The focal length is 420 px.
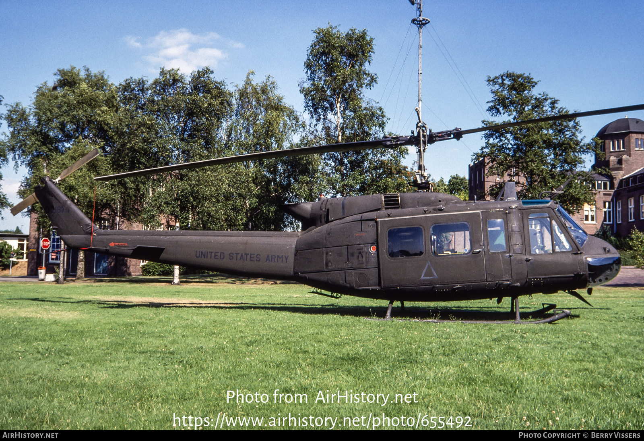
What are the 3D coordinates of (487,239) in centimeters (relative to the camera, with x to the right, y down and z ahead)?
(401, 45, 1026)

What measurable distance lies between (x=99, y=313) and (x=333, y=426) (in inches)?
412

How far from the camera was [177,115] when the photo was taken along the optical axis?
31828 millimetres

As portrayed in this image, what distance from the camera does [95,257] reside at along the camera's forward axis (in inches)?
1796

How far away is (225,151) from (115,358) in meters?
27.5

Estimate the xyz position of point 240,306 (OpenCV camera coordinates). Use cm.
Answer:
(-283, 297, 1467)

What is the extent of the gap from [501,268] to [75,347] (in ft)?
29.9

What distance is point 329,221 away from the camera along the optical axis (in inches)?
477

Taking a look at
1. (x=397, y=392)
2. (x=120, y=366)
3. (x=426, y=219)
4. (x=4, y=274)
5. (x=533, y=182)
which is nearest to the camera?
(x=397, y=392)

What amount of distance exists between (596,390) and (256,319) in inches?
298

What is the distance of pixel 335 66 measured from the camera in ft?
107

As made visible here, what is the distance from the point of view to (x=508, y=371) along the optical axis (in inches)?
233

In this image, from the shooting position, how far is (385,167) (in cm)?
3138

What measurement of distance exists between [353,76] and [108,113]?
66.7 feet

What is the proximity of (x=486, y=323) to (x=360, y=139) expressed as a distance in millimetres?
23690

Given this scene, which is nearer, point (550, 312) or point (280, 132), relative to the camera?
point (550, 312)

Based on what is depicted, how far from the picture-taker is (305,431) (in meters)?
4.12

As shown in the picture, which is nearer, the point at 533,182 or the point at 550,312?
the point at 550,312

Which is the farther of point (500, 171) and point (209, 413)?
point (500, 171)

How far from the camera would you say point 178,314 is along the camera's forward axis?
12.0m

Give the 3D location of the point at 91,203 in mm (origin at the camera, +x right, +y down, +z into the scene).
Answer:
(-17696, -1285, 32531)

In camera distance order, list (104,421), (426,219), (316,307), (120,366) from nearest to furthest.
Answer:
(104,421) → (120,366) → (426,219) → (316,307)

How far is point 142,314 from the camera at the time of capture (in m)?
12.1
